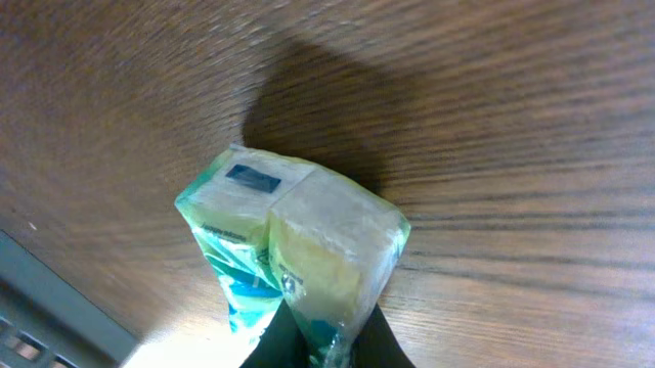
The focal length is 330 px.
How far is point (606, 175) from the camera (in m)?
0.06
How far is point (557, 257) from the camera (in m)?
0.07
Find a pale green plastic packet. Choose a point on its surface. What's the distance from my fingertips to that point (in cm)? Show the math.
Where the fingertips would meet: pixel (323, 304), depth ≈ 9.5 cm
Pale green plastic packet: pixel (294, 229), depth ≈ 6.5 cm
Ahead = object depth - fingertip depth = 6.5 - 9.5 = -3.0 cm
Right of the fingertips ≈ -0.6 cm
Down from the fingertips ≈ -2.6 cm
Distance = √(ahead² + right² + down²) = √((-3.0)² + (-0.6)² + (-2.6)²) = 4.0 cm
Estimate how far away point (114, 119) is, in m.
0.11
